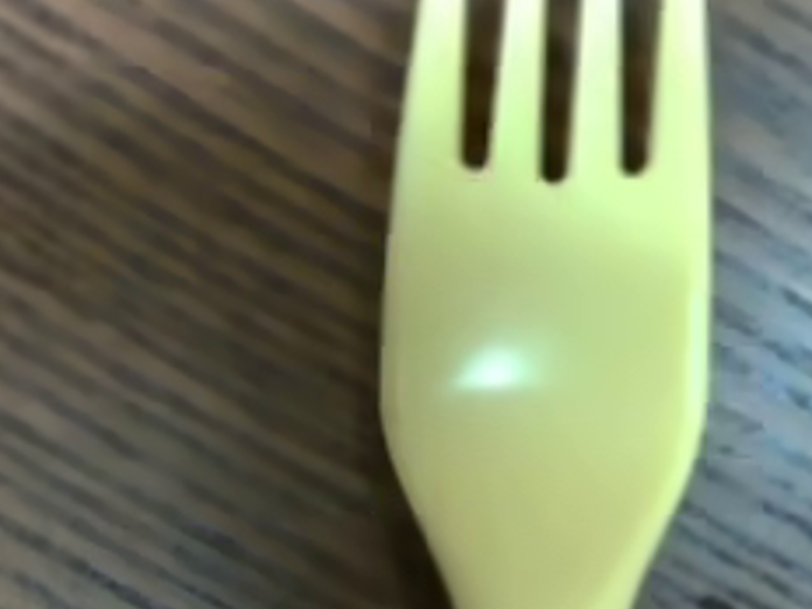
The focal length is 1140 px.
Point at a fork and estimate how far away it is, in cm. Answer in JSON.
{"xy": [551, 267], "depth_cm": 8.7}
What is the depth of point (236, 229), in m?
0.09
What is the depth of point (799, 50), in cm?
9.2
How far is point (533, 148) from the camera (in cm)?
8.8
